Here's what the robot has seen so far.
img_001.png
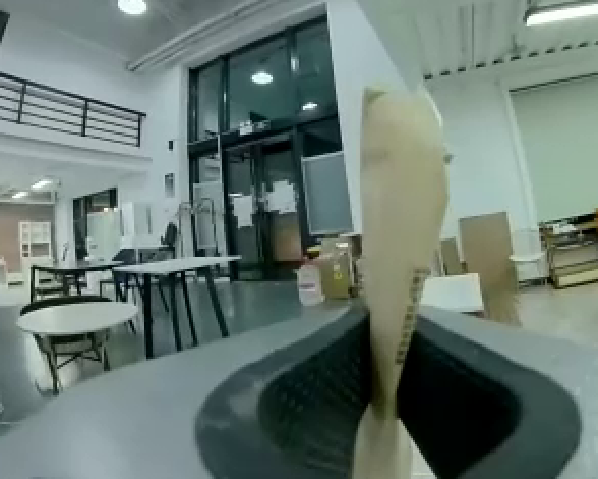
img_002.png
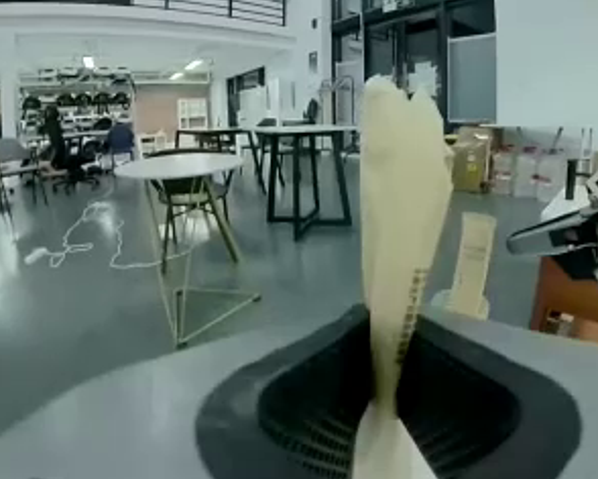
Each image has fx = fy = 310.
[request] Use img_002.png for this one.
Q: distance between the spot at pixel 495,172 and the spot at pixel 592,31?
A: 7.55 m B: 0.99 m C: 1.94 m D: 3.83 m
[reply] C
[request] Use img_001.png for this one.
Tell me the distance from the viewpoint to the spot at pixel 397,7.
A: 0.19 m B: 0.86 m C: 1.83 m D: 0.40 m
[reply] C
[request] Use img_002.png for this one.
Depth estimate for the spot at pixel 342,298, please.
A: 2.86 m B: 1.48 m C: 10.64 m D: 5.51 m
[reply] B
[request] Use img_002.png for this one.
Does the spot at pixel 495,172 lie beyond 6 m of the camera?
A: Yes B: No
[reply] B
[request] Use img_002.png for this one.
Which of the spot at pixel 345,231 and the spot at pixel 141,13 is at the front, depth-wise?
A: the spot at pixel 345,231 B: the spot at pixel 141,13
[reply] A
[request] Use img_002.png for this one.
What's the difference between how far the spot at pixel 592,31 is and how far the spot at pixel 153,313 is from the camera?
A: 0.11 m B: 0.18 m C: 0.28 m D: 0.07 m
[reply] C
